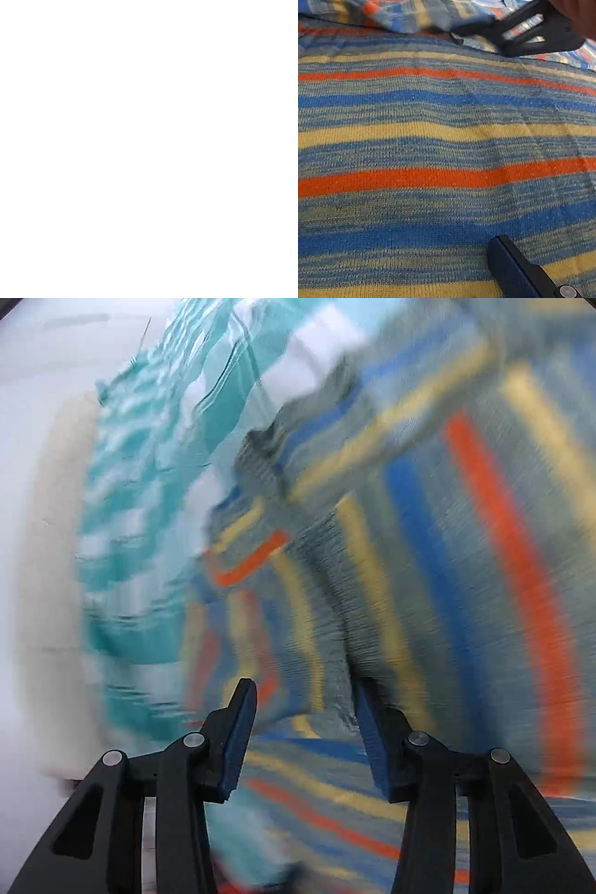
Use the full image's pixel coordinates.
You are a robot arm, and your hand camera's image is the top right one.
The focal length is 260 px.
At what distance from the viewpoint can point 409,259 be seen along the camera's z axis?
8.8 centimetres

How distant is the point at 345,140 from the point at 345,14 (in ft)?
0.453

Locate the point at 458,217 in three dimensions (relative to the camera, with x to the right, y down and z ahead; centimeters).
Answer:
(0.5, 2.8, 10.4)

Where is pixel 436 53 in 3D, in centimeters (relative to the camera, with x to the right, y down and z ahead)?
(-0.5, -7.2, 18.3)

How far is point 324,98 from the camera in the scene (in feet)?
0.428

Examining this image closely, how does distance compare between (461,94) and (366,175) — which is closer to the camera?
(366,175)

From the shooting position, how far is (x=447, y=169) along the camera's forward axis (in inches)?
4.64

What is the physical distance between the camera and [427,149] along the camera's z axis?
12.1 centimetres

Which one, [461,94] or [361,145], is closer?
[361,145]

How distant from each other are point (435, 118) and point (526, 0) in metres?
0.360

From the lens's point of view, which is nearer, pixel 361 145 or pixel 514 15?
pixel 361 145

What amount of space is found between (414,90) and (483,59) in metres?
0.076

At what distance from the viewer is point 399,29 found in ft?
0.652

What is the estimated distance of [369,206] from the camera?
97 millimetres

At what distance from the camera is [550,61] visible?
22.7 cm

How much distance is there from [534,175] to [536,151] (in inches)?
0.68

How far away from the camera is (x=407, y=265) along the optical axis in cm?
8.6
